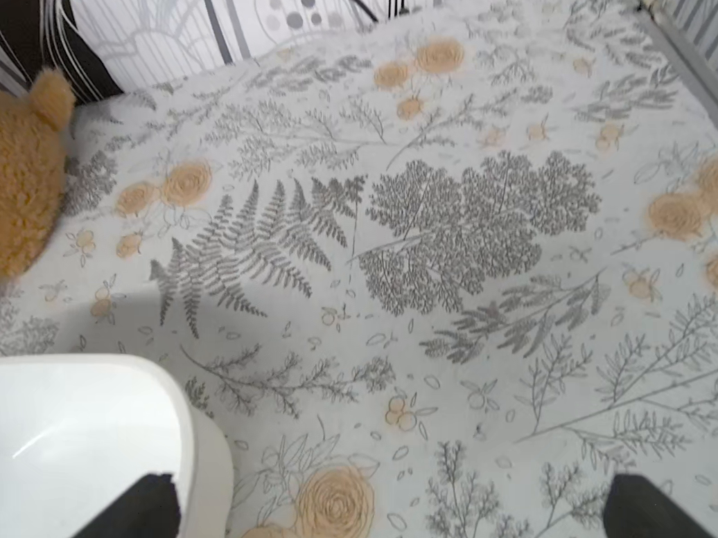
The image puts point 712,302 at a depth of 232 mm.
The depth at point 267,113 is 368 mm.
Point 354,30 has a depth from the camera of 392 mm.
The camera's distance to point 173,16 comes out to 381 mm.
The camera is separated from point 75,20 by 377 mm.
